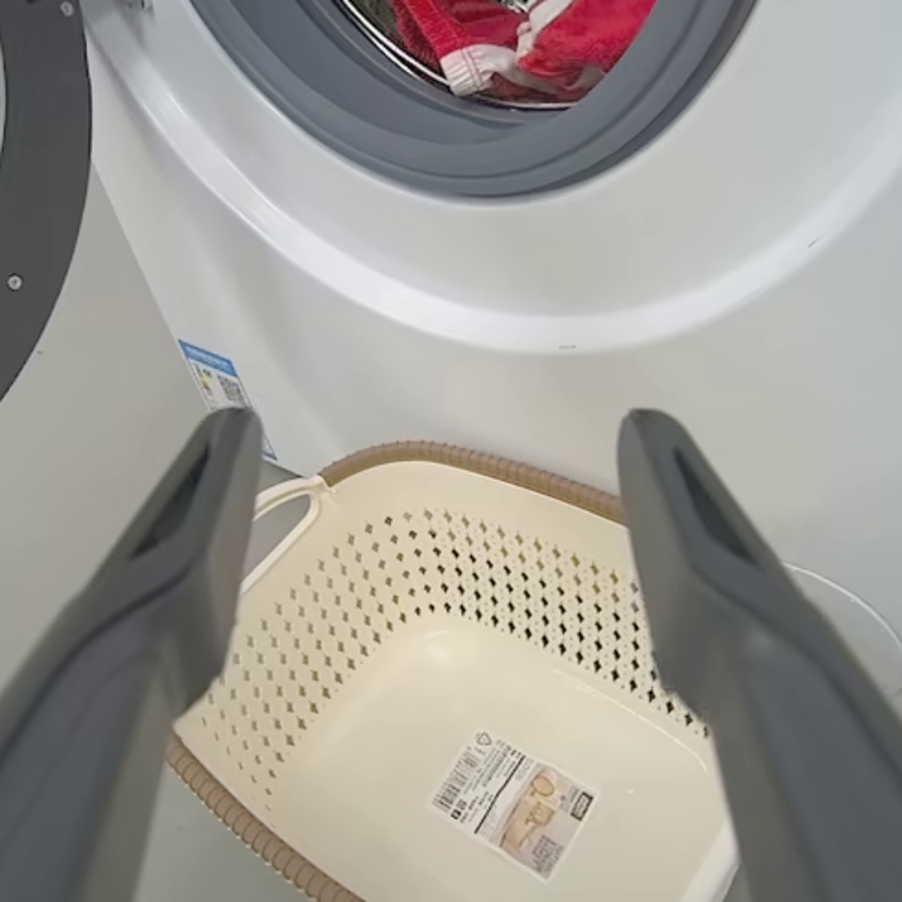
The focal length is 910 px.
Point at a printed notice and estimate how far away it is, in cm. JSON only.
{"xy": [513, 799], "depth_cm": 51.4}
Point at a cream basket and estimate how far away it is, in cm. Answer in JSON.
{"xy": [439, 688], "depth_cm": 58.4}
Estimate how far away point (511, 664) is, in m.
0.58
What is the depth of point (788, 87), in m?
0.32
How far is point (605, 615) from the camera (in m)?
0.53
